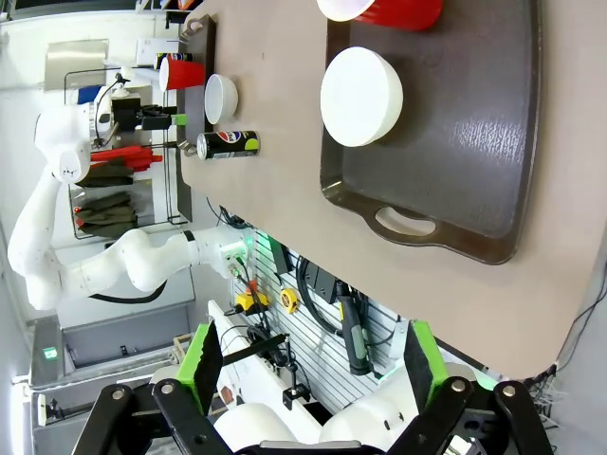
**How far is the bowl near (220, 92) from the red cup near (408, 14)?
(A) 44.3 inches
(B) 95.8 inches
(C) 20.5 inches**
C

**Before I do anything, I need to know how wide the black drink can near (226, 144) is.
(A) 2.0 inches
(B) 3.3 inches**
A

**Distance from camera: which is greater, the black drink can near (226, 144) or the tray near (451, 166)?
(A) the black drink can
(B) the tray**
A

